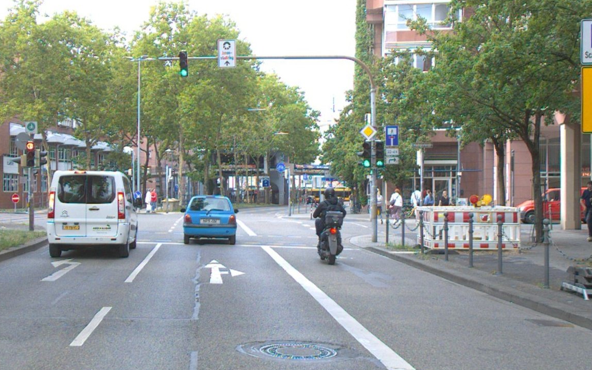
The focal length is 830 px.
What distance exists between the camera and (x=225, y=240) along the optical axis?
85.5 feet

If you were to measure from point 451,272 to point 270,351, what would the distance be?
8.61 metres

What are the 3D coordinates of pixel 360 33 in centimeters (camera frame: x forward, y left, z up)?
(7161, -545, 1232)

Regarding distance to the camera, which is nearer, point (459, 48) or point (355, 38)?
point (459, 48)

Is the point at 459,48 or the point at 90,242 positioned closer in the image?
the point at 90,242

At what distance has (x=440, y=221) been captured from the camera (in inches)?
823

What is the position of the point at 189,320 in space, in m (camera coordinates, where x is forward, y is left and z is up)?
(9.93, 1.29, -1.56)

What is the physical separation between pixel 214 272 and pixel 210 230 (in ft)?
25.9

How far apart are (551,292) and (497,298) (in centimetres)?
89

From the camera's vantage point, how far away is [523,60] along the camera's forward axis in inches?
701

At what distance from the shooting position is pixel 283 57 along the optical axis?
2759 cm

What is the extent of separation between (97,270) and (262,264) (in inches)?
151

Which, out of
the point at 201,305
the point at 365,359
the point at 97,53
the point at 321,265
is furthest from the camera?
the point at 97,53

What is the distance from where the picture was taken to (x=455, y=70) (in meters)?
22.6

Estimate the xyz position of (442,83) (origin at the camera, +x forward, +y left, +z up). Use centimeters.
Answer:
(2517, -435, 288)

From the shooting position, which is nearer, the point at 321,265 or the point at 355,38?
the point at 321,265

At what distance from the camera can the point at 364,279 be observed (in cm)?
1527

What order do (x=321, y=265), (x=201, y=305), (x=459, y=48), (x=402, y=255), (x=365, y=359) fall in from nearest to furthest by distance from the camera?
(x=365, y=359) → (x=201, y=305) → (x=321, y=265) → (x=402, y=255) → (x=459, y=48)

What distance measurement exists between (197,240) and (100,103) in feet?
153

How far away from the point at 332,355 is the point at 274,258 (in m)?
11.3

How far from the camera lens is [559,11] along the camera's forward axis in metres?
18.1

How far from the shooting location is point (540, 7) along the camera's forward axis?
650 inches

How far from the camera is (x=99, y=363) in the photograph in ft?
24.5
